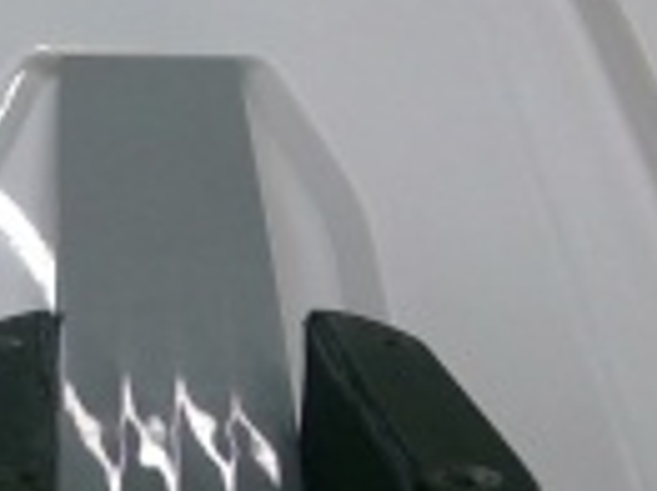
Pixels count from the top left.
Which one is closer up, point (258, 448) or point (488, 67)?

point (258, 448)

Which one is closer up, point (519, 288) or point (564, 52)?

point (519, 288)

Which one is closer up, point (328, 162) or point (238, 263)?

point (238, 263)

